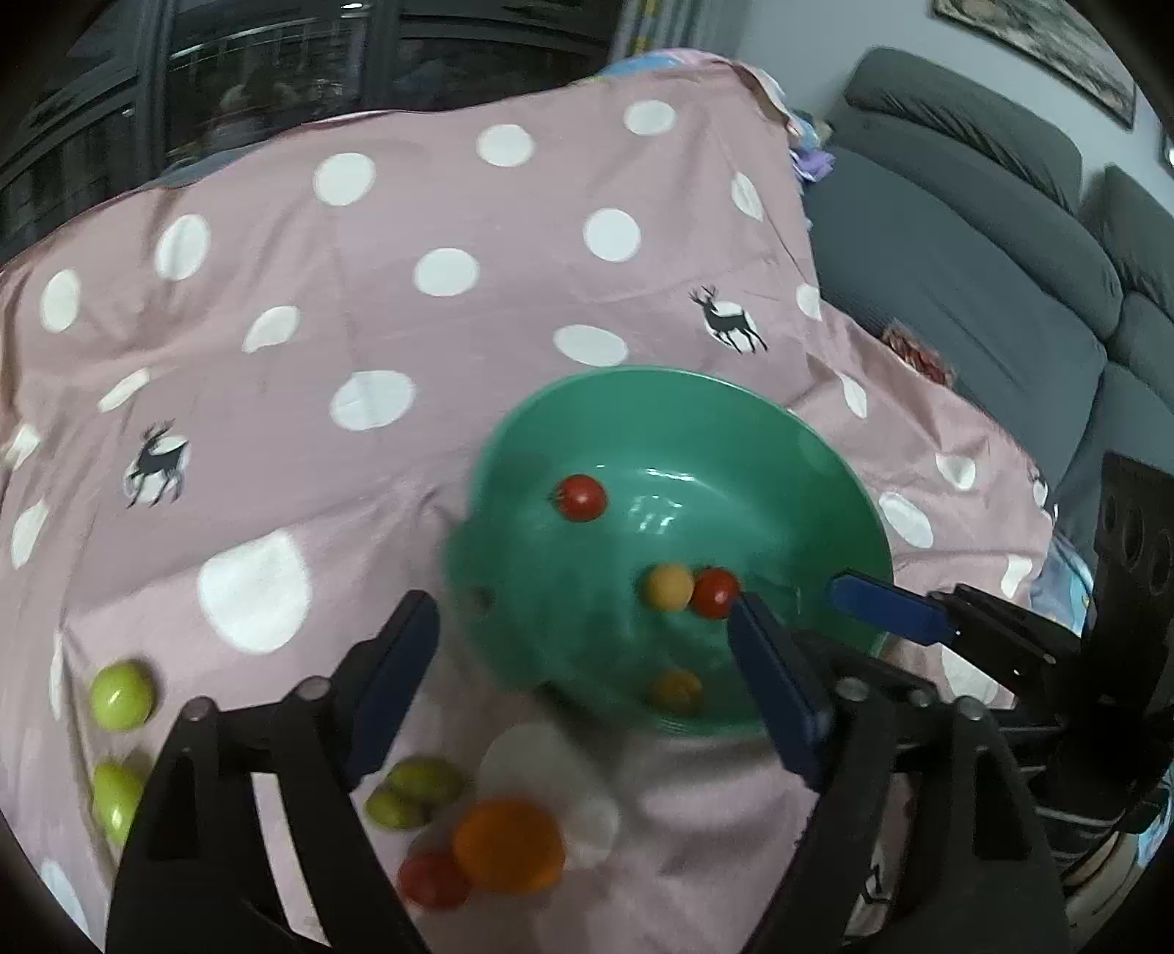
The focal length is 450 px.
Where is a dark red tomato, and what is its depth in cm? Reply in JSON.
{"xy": [715, 591], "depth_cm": 22.6}
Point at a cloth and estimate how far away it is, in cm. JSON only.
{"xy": [299, 343], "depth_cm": 34.8}
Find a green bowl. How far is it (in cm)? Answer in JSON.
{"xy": [711, 475], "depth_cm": 29.3}
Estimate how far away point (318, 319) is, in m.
0.367
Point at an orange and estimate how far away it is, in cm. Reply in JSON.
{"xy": [507, 846], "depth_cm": 12.1}
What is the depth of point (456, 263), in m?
0.437
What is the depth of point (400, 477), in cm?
23.3
